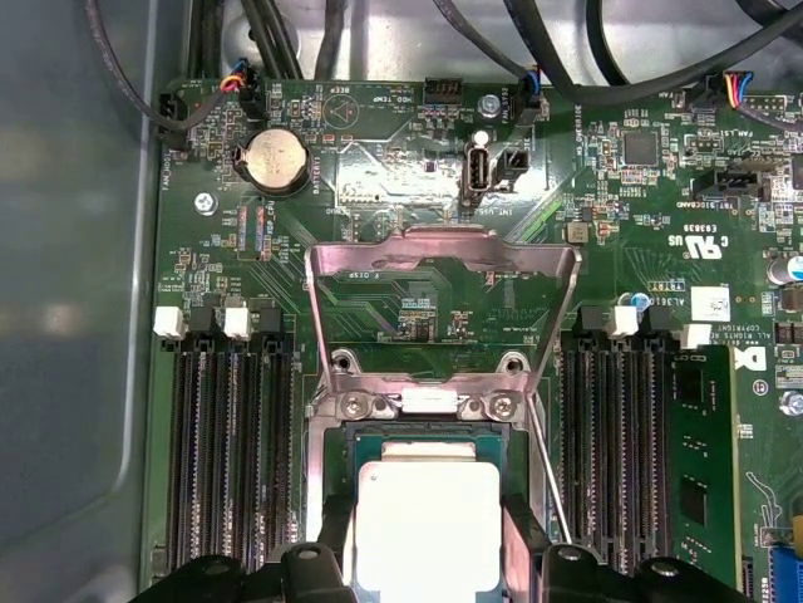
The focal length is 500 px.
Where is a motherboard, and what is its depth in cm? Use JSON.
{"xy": [670, 388], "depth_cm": 15.5}
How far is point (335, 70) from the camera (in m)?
0.185
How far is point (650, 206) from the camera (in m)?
0.167
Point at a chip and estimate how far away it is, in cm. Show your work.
Position in the image: (640, 143)
Edge pixels: (641, 132), (641, 165)
Apparent span = 165 − 132 = 33 px
Physical span ≈ 1.1 cm
Distance = focal length × physical span ÷ apparent span = 500 × 1.1 ÷ 33 = 16.7 cm
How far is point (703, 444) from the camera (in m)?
0.140
